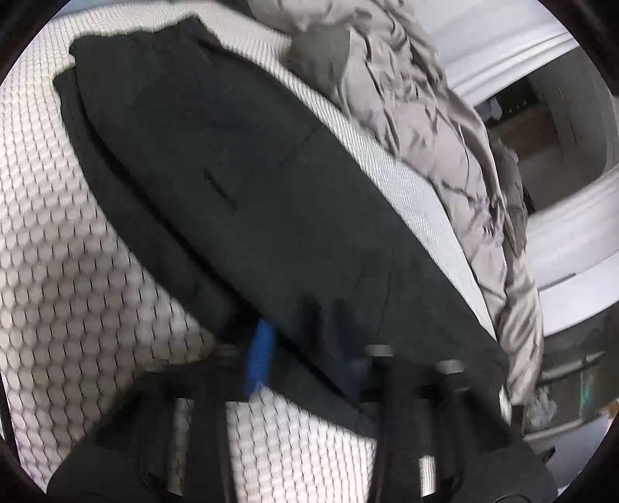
line length the point at [450, 243] to the point at [428, 202] (mm): 96
the point at [450, 243] range from camera (mm): 406
camera-to-point at [482, 230] distance (mm): 490
camera depth of the point at [428, 161] (mm): 410
